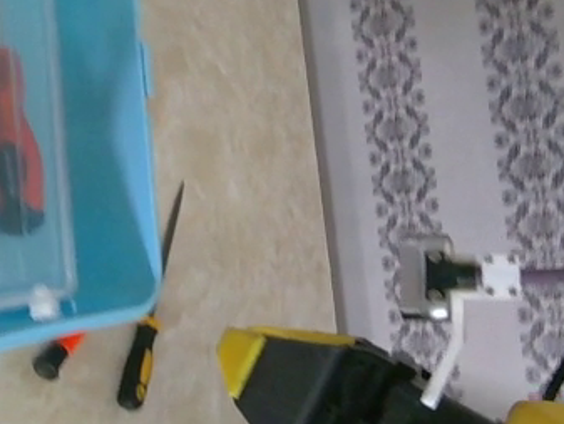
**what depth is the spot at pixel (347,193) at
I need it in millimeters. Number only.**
785

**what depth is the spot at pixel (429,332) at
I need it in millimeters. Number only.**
753

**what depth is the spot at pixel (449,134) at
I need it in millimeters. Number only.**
735

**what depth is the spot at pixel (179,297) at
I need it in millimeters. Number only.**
486

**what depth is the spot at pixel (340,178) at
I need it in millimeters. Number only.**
788

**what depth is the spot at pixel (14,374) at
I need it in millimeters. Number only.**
343

